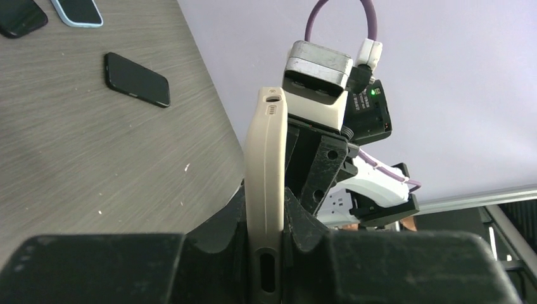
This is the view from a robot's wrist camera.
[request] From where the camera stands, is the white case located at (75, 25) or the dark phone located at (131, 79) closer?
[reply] white case
